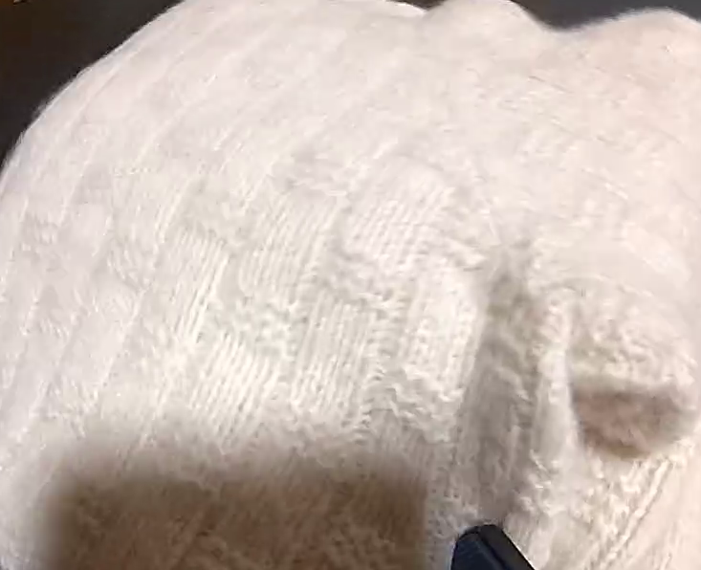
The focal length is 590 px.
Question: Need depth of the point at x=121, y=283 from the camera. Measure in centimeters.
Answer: ~16.1 centimeters

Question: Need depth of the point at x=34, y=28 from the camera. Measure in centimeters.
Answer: ~55.1 centimeters

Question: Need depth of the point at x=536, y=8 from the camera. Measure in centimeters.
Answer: ~38.1 centimeters

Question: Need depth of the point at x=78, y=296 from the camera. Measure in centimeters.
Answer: ~16.3 centimeters

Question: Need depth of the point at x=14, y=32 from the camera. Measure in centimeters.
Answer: ~56.1 centimeters

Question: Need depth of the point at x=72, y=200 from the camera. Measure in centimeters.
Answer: ~17.4 centimeters

